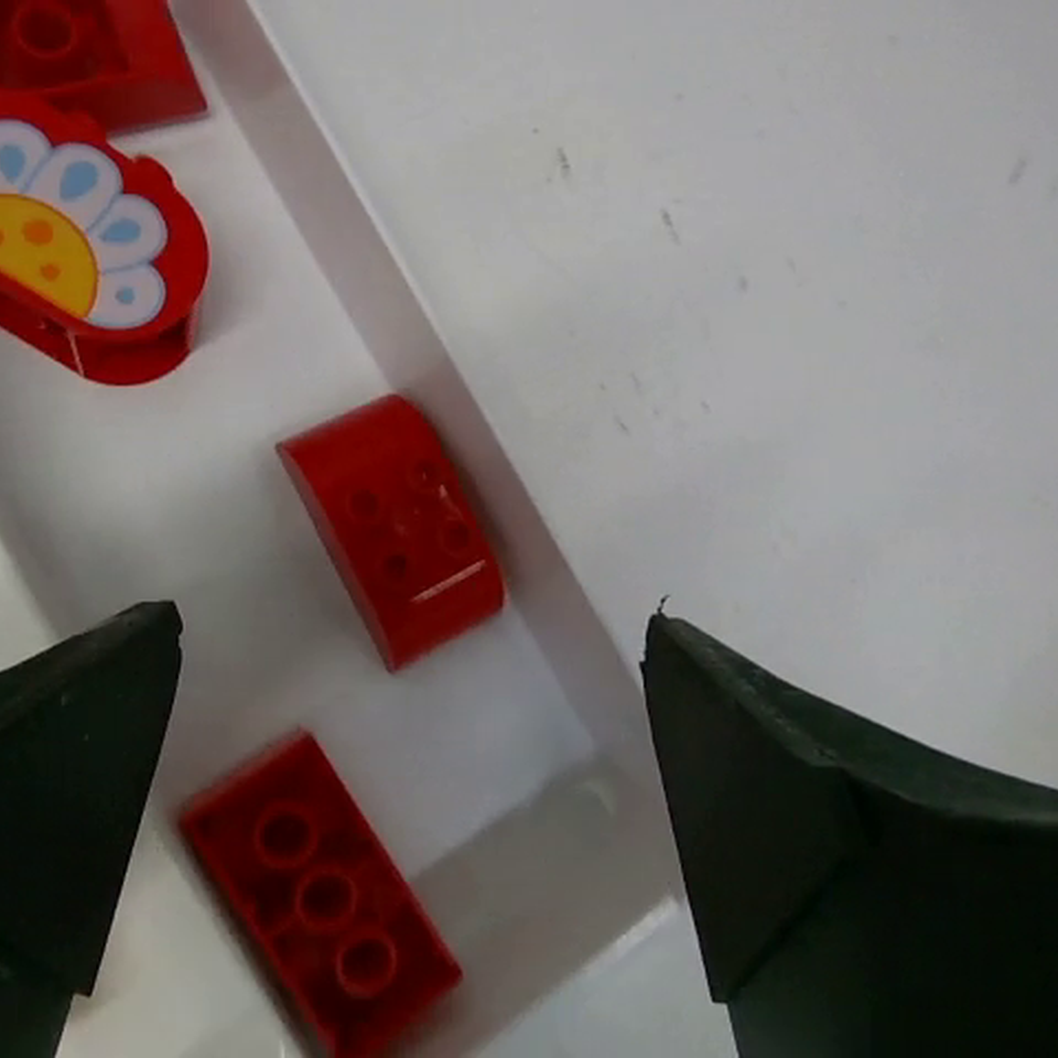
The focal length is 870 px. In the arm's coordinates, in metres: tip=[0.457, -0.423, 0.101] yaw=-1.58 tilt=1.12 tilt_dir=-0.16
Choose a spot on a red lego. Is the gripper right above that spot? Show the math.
Red lego: at (281, 838)
Where the gripper would land: (334, 657)
Gap right in the picture ≈ -0.013 m
Gap up in the picture ≈ -0.039 m
Picture right, in the arm's axes = (cos(yaw), sin(yaw)) = (cos(-1.58), sin(-1.58)) = (-0.009, -1.000)
Picture up, in the arm's axes = (-sin(yaw), cos(yaw)) = (1.000, -0.009)
Move = gap right * picture right + gap up * picture up = -0.013 * (-0.009, -1.000) + (-0.039) * (1.000, -0.009) = (-0.039, 0.013) m
New position = tip + move = (0.457, -0.423) + (-0.039, 0.013) = (0.418, -0.410) m
Distance to move = sqrt((-0.039)^2 + 0.013^2) = 0.041 m
Lined up (within 0.02 m)? 0.041 >= 0.02, so no
